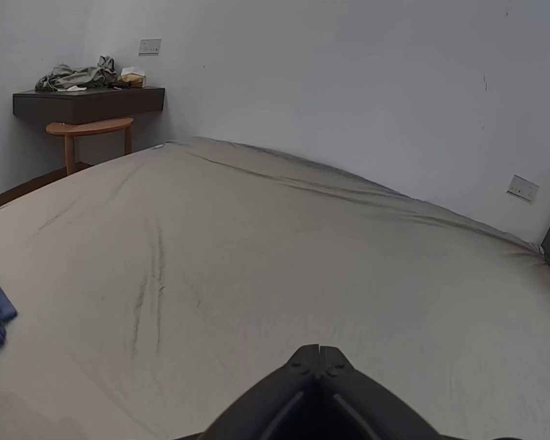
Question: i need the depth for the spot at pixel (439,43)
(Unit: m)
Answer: Around 0.911 metres.

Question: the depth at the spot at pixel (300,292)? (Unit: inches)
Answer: Around 20.6 inches.

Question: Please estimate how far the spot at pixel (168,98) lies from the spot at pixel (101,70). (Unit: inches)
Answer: Around 18.8 inches.

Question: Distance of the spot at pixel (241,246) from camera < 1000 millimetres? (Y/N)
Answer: Y.

